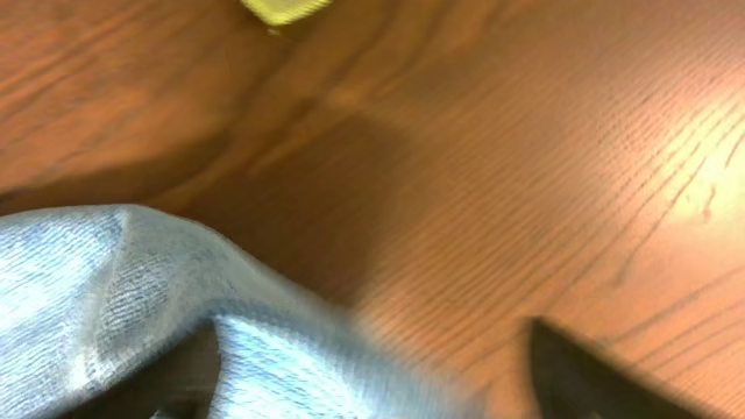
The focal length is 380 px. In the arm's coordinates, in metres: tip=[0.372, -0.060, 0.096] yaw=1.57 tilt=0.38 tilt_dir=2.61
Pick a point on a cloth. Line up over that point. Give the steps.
Cloth: pixel (120, 272)
Going straight down, the gripper lands at: (329, 253)
Error right in the image ≈ -0.089 m
Error up in the image ≈ 0.001 m
Image right, in the arm's axes = (cos(yaw), sin(yaw)) = (cos(1.57), sin(1.57)) = (0.001, 1.000)
Image up, in the arm's axes = (-sin(yaw), cos(yaw)) = (-1.000, 0.001)
Move = error right * image right + error up * image up = -0.089 * (0.001, 1.000) + 0.001 * (-1.000, 0.001) = (-0.001, -0.089) m
New position = tip + move = (0.372, -0.060) + (-0.001, -0.089) = (0.371, -0.149) m
Length of the move = sqrt((-0.001)^2 + (-0.089)^2) = 0.089 m
Lined up to begin with (within 0.02 m)? 0.089 >= 0.02, so no
